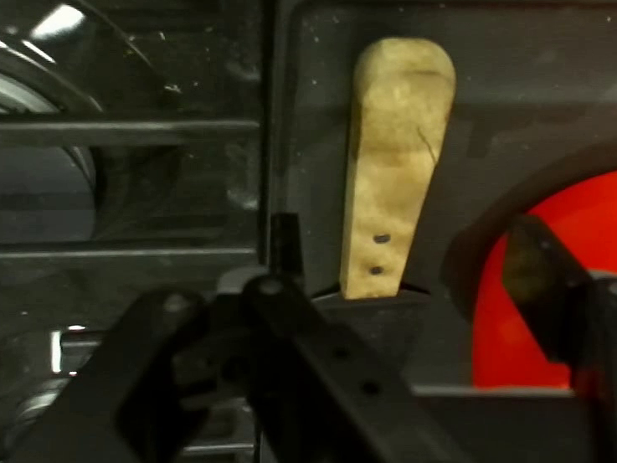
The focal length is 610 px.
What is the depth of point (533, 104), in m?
0.205
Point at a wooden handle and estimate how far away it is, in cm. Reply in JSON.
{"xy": [403, 79], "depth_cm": 17.7}
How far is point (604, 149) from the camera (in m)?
0.223
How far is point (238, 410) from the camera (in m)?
0.343
